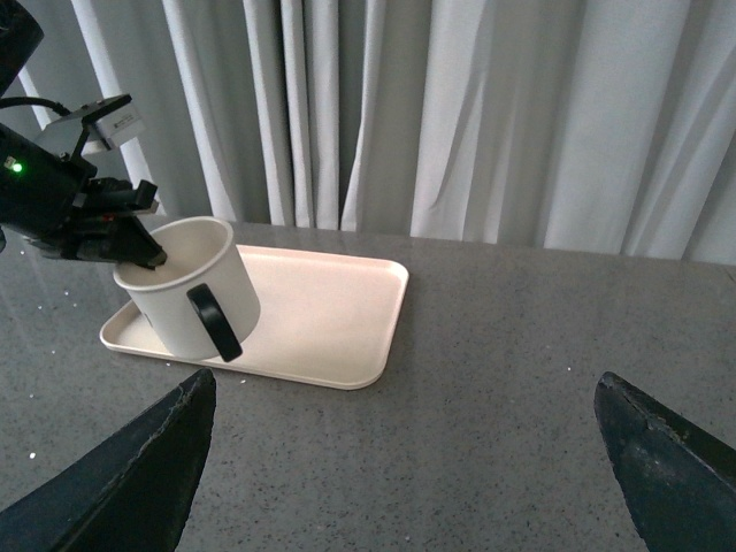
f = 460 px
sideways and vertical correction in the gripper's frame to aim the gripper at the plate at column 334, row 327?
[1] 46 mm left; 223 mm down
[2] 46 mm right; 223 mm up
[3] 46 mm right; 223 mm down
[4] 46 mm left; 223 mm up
1
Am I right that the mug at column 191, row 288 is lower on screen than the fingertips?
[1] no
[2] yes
1
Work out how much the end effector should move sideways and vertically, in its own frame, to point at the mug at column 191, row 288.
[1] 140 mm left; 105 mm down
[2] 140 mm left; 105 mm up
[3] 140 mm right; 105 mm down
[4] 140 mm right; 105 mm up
1
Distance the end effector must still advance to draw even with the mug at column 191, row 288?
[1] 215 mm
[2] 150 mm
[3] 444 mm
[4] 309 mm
1
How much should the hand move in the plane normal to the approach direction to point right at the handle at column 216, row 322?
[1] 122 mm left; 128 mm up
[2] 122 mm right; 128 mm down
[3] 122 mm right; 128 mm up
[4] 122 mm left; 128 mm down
4
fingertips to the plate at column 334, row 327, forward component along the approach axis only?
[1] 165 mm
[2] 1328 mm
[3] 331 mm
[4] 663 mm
3
